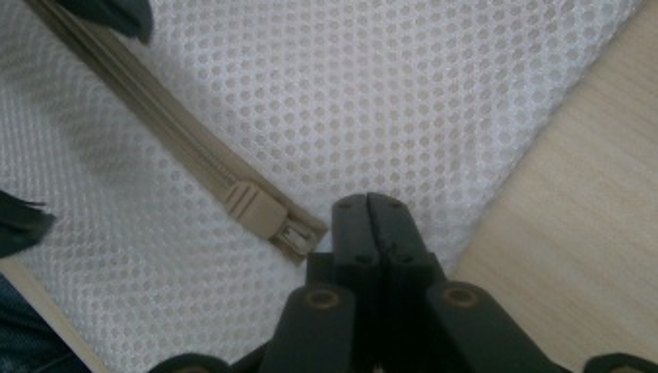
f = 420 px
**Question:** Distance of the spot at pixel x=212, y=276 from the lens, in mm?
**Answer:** Approximately 127 millimetres.

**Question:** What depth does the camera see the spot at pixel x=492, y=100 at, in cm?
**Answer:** Looks like 11.4 centimetres.

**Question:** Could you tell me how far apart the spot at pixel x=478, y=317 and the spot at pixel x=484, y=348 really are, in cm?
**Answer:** Straight line: 0.7 centimetres.

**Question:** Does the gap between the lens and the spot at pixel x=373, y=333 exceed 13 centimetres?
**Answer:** no

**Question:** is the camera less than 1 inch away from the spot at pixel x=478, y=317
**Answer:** no

